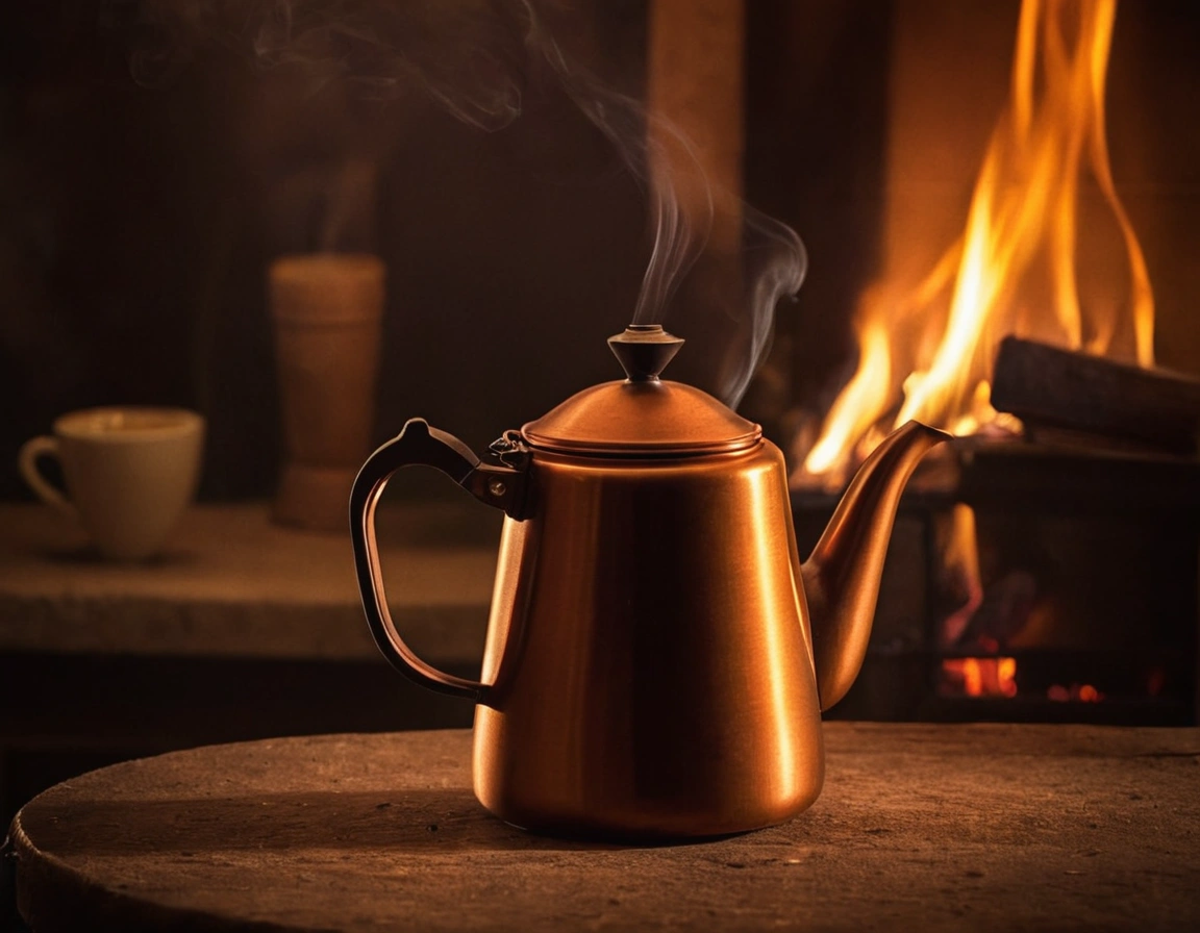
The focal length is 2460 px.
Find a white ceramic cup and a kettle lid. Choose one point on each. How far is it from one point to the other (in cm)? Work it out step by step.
White ceramic cup: pixel (121, 473), depth ≈ 153.7 cm
Kettle lid: pixel (644, 410), depth ≈ 90.0 cm
Offset across the image ≈ 31.6 cm
Depth offset = 153.7 - 90.0 = 63.7 cm
Total distance = √(offset across the image² + depth offset²) = √(31.6² + 63.7²) = 71.1 cm
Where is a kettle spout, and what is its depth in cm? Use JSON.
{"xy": [858, 558], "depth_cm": 95.9}
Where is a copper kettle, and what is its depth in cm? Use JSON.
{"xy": [648, 608], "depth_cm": 88.8}
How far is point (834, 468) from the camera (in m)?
1.467
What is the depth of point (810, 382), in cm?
149.4
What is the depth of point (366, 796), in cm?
97.6
